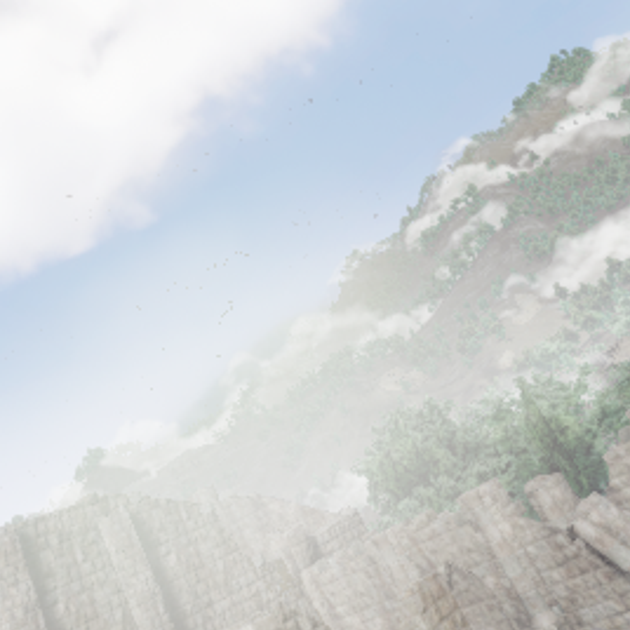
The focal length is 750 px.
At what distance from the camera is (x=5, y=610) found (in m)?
25.1

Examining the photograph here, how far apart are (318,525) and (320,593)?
239 inches

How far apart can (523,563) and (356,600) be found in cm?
802

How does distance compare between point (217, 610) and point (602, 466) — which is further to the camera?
point (602, 466)

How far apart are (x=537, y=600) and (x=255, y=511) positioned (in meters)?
18.1

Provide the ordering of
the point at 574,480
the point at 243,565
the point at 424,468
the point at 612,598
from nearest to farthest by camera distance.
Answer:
the point at 612,598
the point at 243,565
the point at 574,480
the point at 424,468

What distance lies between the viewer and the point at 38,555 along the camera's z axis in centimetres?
2725

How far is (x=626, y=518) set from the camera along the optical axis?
29.4 meters

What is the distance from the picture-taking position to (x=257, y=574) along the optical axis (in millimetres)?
34516

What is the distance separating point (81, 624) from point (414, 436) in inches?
1077

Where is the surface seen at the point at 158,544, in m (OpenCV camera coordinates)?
(-6.79, 9.34, 31.46)

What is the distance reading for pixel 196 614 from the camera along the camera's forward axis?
3114 cm

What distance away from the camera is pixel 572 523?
95.9 ft

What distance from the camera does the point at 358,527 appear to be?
40.9m

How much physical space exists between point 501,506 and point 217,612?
11.9 metres

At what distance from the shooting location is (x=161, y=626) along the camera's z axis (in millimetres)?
29213

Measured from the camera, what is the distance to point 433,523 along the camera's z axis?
32630 millimetres

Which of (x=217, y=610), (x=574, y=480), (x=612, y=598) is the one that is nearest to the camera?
(x=612, y=598)

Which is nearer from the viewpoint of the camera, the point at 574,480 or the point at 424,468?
the point at 574,480

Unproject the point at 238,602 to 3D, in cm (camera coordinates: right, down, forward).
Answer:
(-369, 1189, 3300)

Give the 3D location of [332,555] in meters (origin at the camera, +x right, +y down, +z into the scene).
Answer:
(0.18, 10.63, 36.14)

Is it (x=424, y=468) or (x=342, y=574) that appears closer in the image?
(x=342, y=574)

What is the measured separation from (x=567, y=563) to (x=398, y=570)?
256 inches
